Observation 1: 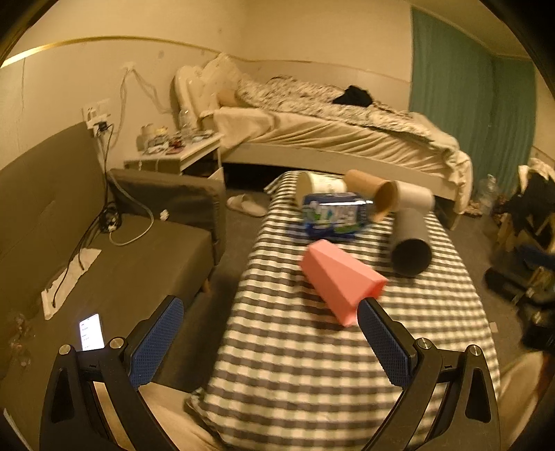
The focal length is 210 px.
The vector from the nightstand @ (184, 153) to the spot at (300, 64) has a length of 2170 millimeters.
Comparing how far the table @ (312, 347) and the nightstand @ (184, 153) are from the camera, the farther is the nightstand.
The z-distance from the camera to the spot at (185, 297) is 582 millimeters.
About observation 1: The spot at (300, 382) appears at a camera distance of 169 millimeters.
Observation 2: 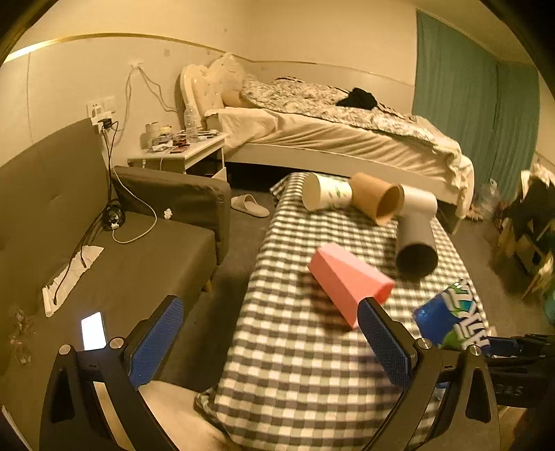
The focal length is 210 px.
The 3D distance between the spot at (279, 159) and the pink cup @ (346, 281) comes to 1187 millimeters.
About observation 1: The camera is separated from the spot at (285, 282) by 267 millimeters.
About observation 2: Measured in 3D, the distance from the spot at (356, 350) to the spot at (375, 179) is 307 millimeters.
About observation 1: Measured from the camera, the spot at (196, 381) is 539 millimeters away.
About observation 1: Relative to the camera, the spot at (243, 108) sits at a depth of 1233 millimeters.
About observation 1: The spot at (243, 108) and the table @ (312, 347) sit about 1438 millimeters from each other.
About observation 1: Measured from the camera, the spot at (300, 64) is 1940 millimeters away.
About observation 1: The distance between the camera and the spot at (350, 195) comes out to 314 millimeters.
